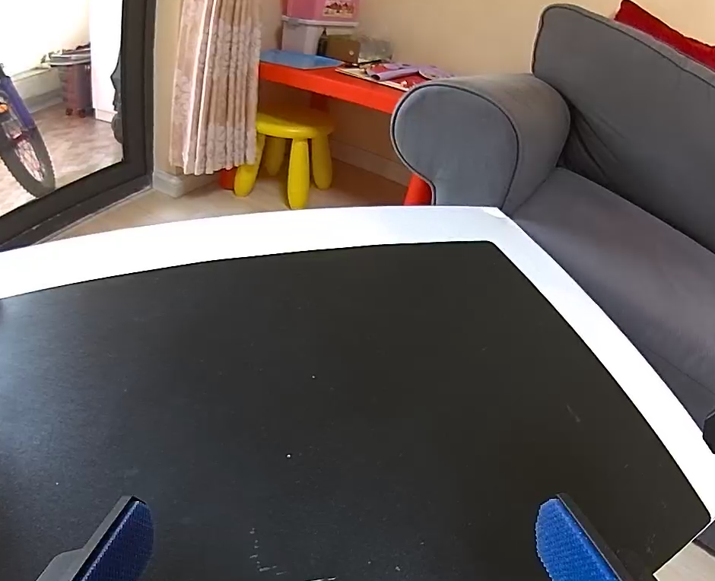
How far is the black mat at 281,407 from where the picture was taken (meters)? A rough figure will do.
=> Close to 0.34 meters.
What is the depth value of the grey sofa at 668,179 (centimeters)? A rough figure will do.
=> The depth is 94 centimeters.
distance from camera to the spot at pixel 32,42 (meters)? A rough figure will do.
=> Looks like 1.18 meters.
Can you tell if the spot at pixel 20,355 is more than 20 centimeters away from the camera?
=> yes
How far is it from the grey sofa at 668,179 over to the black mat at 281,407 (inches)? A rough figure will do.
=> The distance is about 43 inches.
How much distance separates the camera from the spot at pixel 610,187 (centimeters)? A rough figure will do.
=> It's 105 centimeters away.
